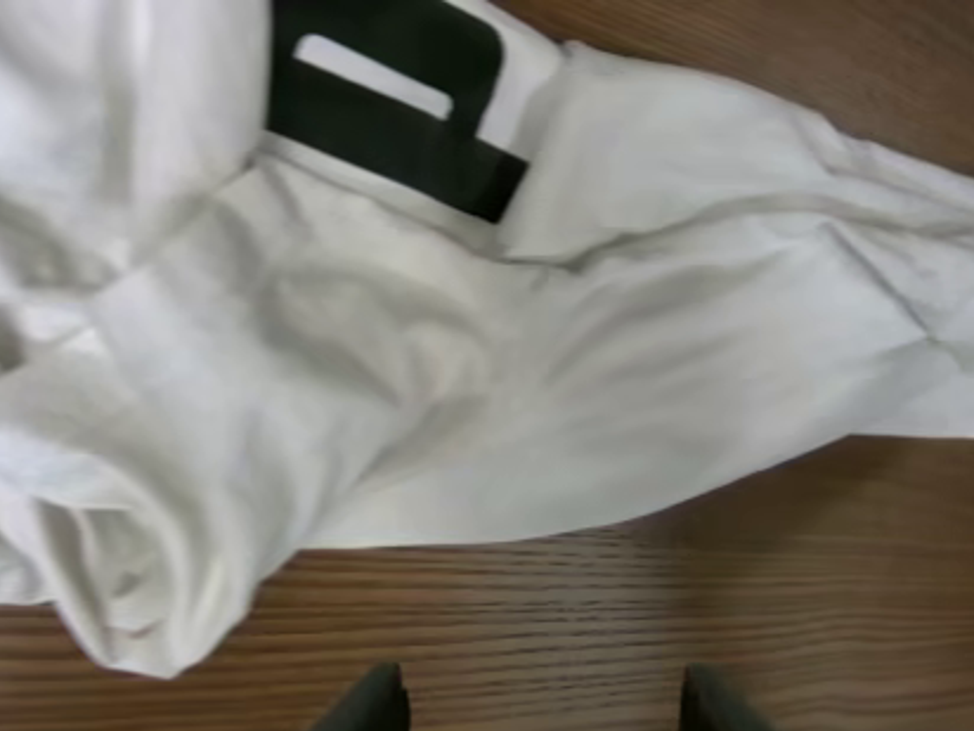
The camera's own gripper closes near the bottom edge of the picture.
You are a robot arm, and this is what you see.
With respect to the gripper tips, the lateral displacement of the garment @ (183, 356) is 92 mm to the left.
The along-axis distance from the fingertips to the garment works out to 111 mm.
